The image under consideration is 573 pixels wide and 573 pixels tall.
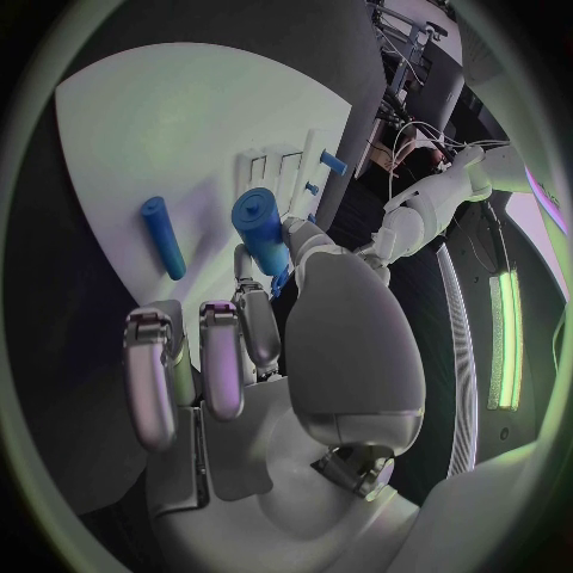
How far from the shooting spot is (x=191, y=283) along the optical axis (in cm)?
14.0

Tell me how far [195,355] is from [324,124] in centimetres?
32.5

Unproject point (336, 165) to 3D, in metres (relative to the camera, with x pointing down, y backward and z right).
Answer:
(-0.149, -0.214, 0.083)

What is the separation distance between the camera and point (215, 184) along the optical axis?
10.8 cm

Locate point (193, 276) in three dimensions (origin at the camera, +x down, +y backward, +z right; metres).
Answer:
(-0.007, -0.138, -0.083)

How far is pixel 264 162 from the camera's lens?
0.400 ft

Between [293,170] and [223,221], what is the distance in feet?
0.28

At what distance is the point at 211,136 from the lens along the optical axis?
0.08 metres

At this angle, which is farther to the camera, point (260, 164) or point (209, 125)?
point (260, 164)

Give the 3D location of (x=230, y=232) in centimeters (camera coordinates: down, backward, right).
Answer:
(-4.4, -15.5, -5.2)

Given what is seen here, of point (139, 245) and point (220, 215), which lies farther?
point (220, 215)

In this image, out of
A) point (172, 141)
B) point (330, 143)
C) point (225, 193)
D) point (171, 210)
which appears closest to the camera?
point (172, 141)

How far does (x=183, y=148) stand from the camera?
0.236 ft

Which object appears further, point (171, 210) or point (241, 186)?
point (241, 186)

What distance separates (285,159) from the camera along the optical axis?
132 mm

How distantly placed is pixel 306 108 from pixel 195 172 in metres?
0.14

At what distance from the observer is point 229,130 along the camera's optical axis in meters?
0.09

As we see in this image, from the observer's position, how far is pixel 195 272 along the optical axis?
13.7 cm

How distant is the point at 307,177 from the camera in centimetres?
22.1

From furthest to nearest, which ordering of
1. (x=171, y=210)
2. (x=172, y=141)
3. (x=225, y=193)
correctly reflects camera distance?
1. (x=225, y=193)
2. (x=171, y=210)
3. (x=172, y=141)

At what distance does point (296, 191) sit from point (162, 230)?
0.19 meters

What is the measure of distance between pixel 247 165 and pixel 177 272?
8.5cm

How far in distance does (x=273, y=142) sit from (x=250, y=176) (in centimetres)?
4.7
